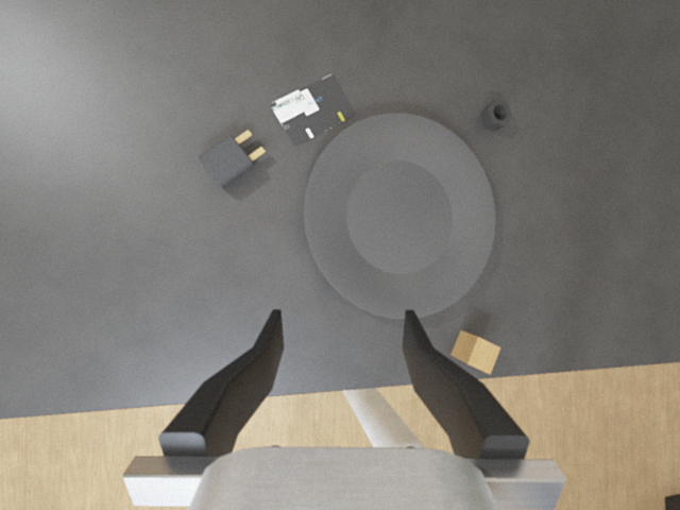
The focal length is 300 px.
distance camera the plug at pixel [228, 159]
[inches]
12.3
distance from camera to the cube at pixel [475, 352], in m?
0.358
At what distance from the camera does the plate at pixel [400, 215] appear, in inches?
14.6
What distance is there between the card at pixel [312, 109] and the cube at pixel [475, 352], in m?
0.344
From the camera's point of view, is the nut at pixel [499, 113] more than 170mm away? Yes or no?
Yes.
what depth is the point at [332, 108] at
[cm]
35.7
